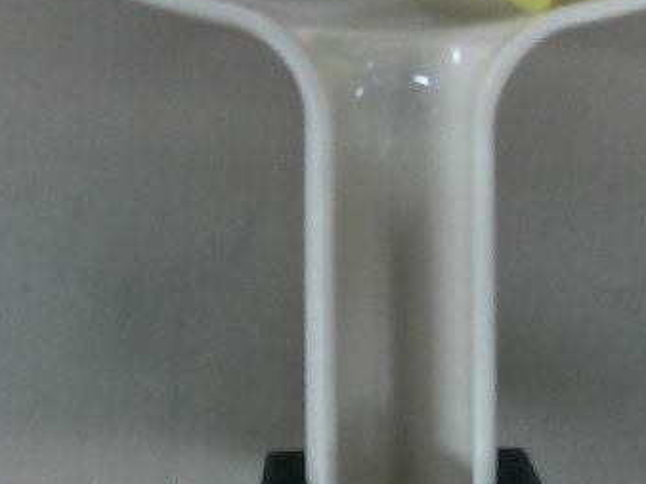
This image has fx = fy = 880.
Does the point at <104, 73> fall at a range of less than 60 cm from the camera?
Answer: yes
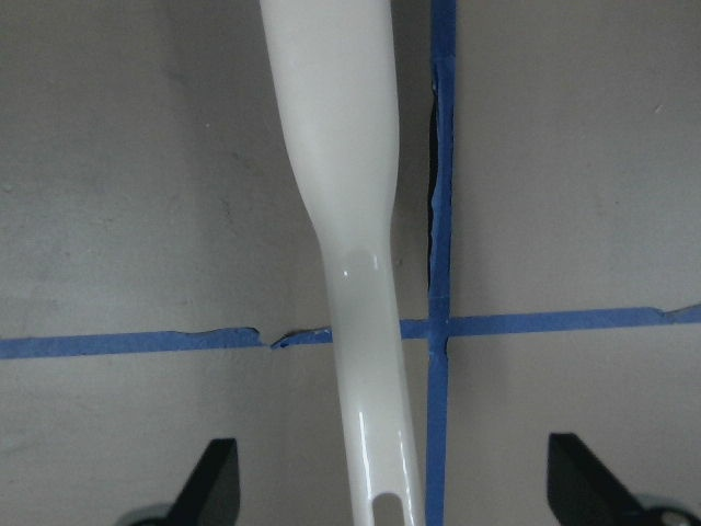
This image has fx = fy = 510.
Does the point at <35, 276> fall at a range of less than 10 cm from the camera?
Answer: no
